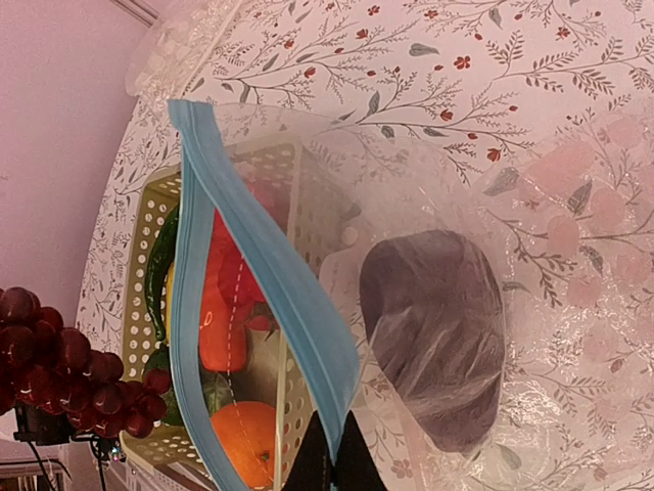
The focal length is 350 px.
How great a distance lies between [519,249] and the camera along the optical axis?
225 mm

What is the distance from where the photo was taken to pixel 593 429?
0.17 m

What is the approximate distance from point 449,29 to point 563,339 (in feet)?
0.97

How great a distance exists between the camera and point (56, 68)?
1.531 ft

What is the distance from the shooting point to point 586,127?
0.21m

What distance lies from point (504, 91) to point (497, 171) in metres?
0.08

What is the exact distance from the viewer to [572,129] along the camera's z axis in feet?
0.71

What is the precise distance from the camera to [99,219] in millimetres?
558

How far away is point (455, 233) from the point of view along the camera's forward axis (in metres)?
0.25

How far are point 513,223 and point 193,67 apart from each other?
511mm

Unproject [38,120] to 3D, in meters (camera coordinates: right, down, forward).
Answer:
(-0.539, -0.229, 0.461)

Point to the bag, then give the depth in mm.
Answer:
(409, 205), 274 mm

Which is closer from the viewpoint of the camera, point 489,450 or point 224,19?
point 489,450

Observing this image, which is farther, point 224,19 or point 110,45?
point 110,45

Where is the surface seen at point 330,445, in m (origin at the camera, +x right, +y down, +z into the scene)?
(0.000, 0.049, 0.075)

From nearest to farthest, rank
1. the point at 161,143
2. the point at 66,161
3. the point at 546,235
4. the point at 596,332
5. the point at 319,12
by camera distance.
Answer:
the point at 596,332, the point at 546,235, the point at 319,12, the point at 161,143, the point at 66,161

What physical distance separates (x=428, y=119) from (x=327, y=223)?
0.421ft

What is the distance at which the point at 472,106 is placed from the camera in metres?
0.26
